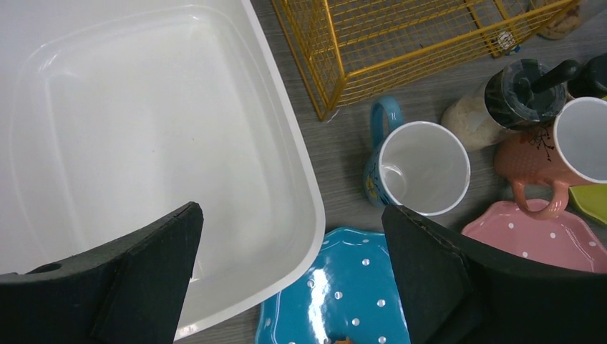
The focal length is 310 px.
Question: How far apart sideways are the gripper tips and the blue mug located at (419, 168), and in what direction? No need to be exact.
Answer: 13 cm to the right

Question: How far forward along the gripper's axis does the white tub located at (143, 129) sit relative to the gripper's fingertips? No need to be exact.
Answer: about 18 cm

Question: What side-to-side motion aligns the claw with the white tub located at (143, 129)? No need to be exact.
Answer: 18 cm to the left

